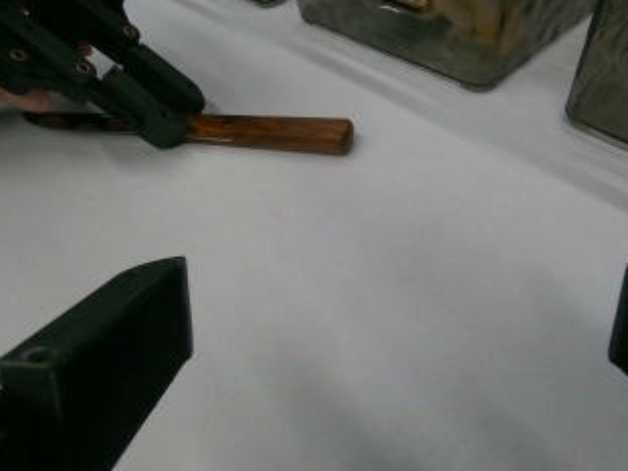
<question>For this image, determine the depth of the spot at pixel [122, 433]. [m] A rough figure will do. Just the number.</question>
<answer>0.07</answer>
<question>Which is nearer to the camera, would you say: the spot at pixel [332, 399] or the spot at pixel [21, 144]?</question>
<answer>spot at pixel [332, 399]</answer>
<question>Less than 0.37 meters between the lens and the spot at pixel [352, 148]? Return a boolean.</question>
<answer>true</answer>
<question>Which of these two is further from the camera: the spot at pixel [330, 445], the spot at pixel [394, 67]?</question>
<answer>spot at pixel [394, 67]</answer>
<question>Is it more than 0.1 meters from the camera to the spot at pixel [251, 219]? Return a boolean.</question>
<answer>true</answer>
